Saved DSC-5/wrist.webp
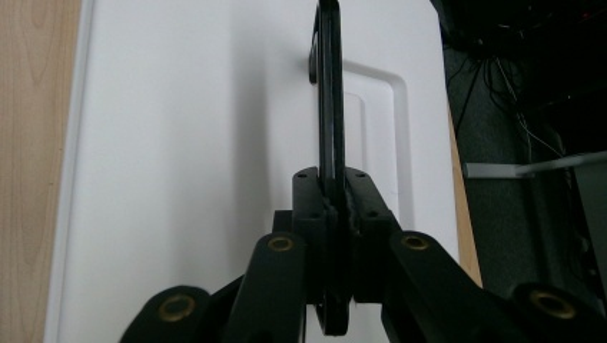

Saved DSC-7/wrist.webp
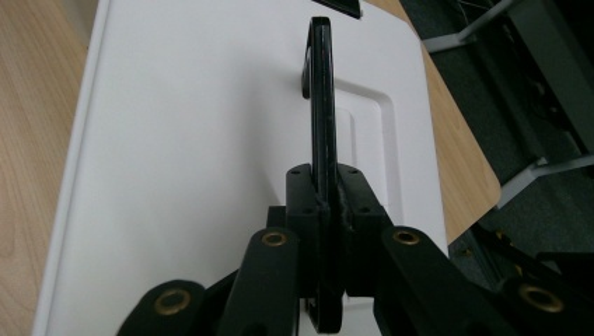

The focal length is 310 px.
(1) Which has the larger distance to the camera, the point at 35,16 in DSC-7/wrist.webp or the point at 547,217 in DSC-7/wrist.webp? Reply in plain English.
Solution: It would be the point at 547,217 in DSC-7/wrist.webp.
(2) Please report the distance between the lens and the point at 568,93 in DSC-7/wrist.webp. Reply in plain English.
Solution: About 1.30 m from the camera.
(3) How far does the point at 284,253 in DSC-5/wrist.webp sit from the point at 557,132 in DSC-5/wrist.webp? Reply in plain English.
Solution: About 2.08 m.
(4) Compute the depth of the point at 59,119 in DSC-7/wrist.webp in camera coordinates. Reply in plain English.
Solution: Around 0.23 m.
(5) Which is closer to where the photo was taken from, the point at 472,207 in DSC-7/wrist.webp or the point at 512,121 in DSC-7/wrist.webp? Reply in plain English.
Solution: The point at 472,207 in DSC-7/wrist.webp is closer.
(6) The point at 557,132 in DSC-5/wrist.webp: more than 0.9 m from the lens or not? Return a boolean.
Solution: true
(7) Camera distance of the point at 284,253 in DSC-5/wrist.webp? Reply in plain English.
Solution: It's about 0.07 m away.
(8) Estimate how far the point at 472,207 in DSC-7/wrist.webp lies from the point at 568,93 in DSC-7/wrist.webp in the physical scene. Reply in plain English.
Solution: Roughly 1.37 m in a straight line.
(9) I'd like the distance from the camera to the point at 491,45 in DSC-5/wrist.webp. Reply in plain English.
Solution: It's roughly 1.46 m from the lens.
